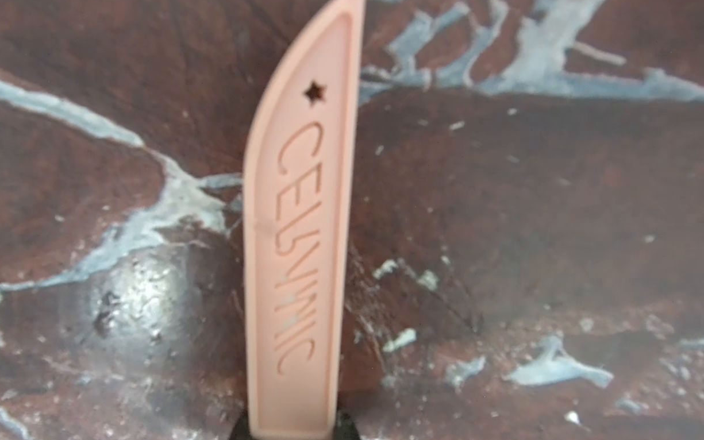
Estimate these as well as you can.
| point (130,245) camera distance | 7.2 cm |
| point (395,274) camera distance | 8.6 cm |
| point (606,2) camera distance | 7.3 cm |
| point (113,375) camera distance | 8.2 cm |
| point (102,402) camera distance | 8.4 cm |
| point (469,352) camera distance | 9.7 cm |
